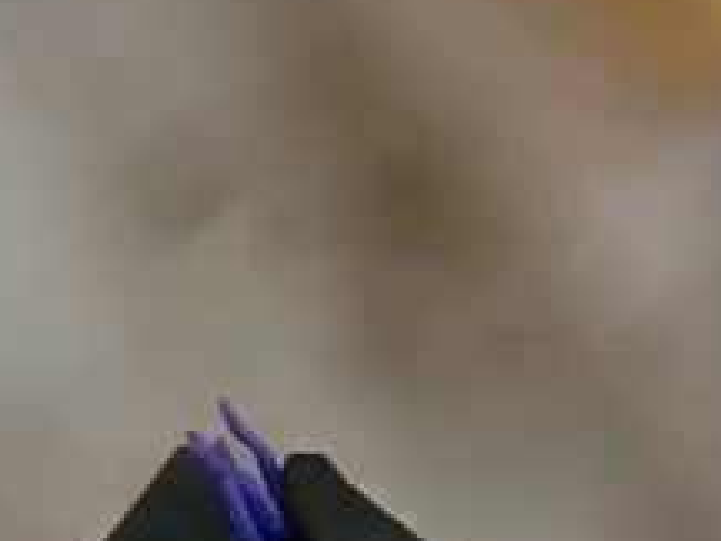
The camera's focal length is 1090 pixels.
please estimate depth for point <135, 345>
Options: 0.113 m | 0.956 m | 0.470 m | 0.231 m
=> 0.231 m
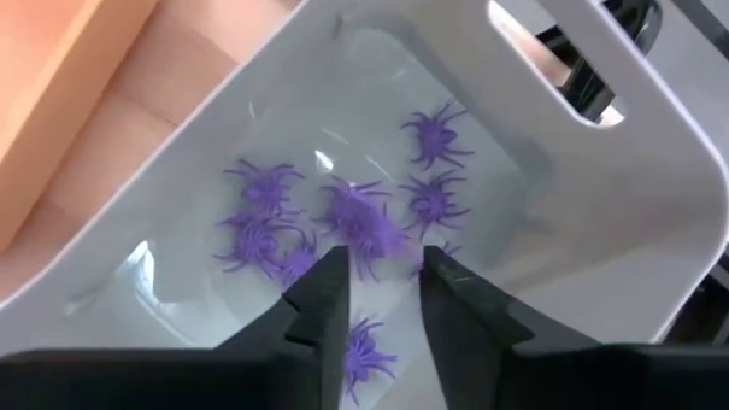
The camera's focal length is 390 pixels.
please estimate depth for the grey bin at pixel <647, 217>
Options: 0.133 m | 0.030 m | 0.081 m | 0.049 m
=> 0.133 m
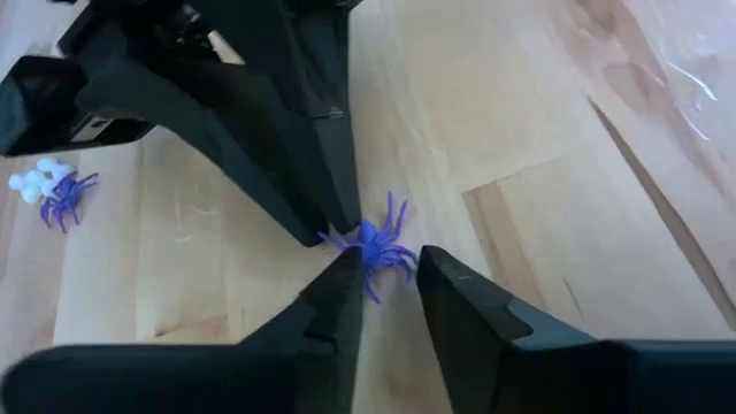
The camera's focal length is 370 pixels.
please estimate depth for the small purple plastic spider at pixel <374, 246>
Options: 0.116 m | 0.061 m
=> 0.116 m
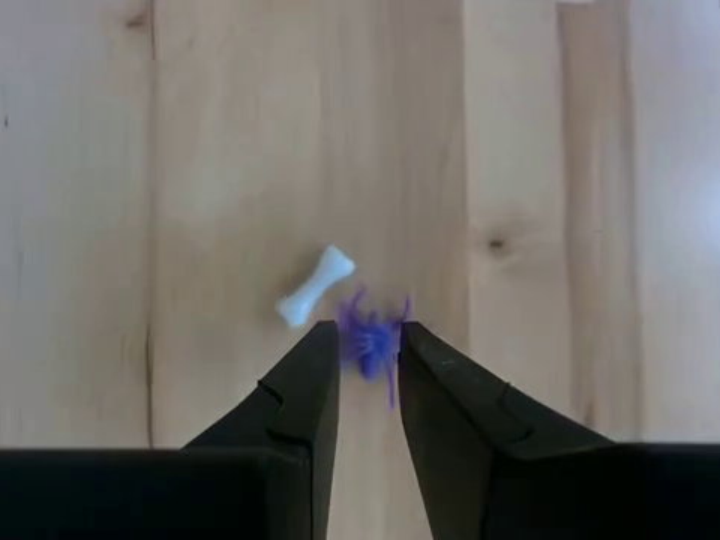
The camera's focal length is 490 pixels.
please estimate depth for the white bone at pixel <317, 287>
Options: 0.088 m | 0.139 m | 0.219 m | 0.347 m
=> 0.139 m
